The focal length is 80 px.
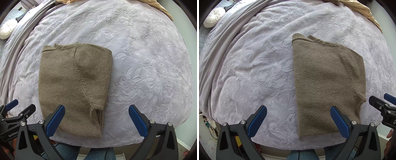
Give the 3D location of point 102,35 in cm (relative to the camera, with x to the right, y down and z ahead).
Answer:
(1.9, -16.0, 21.1)

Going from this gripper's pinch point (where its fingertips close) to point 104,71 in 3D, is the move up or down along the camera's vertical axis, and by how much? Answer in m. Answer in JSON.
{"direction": "up", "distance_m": 0.066}

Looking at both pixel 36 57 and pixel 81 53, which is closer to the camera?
pixel 81 53

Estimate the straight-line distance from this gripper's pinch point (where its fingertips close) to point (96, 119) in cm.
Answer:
6.2

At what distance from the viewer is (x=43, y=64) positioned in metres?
0.188

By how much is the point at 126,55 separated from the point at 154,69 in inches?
3.96

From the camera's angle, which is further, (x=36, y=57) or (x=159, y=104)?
(x=36, y=57)

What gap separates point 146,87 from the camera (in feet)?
0.588

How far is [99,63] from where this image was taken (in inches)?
6.89

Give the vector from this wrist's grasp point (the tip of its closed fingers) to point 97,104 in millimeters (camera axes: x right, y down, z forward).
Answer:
(0, 6, 24)

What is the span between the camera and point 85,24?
222 millimetres

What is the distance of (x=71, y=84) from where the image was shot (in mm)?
174

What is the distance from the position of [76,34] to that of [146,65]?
0.260m

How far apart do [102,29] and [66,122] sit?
0.304m

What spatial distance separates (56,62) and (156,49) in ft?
1.109

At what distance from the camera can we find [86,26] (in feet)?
0.726

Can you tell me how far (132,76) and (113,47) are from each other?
10.1cm

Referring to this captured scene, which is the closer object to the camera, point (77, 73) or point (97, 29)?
point (77, 73)

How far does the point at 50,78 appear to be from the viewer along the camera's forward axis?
18.0 cm

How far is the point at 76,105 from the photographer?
168 millimetres

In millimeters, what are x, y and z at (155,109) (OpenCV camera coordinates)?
(179, 79, 170)

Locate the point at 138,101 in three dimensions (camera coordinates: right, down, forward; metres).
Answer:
(0.115, 0.049, 0.179)

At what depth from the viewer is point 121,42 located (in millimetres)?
202

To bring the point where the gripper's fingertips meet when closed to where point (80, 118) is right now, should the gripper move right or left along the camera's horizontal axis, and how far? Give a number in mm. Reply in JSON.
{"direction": "left", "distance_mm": 41}

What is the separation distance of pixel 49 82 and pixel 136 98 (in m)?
0.239
